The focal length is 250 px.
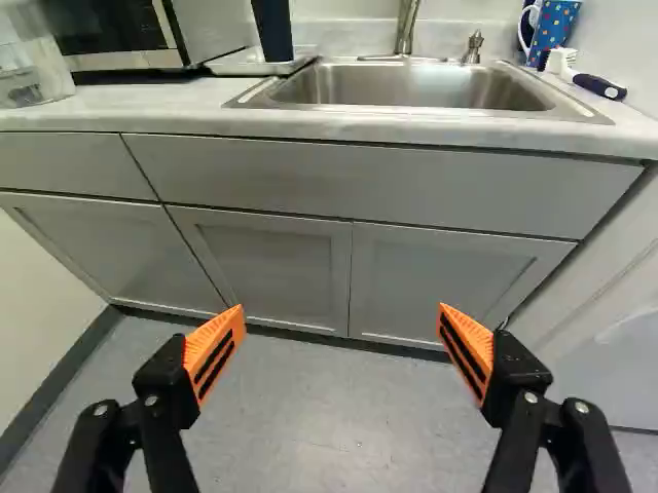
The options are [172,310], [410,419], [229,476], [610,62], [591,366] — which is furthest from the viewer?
[172,310]

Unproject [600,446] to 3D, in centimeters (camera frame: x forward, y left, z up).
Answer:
(8.5, -9.5, -6.9)

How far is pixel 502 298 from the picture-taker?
25.06 inches

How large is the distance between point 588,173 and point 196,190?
2.346ft

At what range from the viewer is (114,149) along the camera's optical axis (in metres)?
0.48

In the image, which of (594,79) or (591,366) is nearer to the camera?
(594,79)

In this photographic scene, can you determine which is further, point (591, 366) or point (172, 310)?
point (172, 310)

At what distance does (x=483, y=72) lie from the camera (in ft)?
2.12

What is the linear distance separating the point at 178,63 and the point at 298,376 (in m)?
0.95

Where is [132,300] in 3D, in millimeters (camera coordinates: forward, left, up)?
(985, 836, -175)

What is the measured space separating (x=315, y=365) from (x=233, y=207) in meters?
0.65

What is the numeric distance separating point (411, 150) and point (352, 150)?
97mm

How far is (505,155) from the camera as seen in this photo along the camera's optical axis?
1.254 feet

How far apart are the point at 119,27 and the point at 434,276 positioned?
89.8cm

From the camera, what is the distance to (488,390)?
0.387 feet

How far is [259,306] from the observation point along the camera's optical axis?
0.88 meters

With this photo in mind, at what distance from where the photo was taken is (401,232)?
527 mm

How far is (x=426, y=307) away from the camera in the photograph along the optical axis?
72.2 centimetres

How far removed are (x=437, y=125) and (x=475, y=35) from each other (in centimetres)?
57.1

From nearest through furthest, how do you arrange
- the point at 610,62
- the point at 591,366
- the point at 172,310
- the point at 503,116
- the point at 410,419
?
the point at 503,116
the point at 610,62
the point at 591,366
the point at 410,419
the point at 172,310

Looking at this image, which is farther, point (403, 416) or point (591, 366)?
point (403, 416)

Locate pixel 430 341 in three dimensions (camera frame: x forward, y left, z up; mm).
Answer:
(866, -320, -297)

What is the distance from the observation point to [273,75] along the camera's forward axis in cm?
56.6
